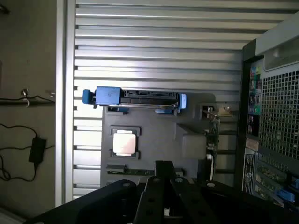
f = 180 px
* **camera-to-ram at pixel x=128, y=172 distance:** 1.2 feet
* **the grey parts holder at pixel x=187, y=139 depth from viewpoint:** 0.7 feet
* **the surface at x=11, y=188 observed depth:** 4.1 feet
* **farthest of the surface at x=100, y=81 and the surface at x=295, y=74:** the surface at x=100, y=81
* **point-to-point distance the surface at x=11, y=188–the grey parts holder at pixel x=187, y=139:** 5.0 feet
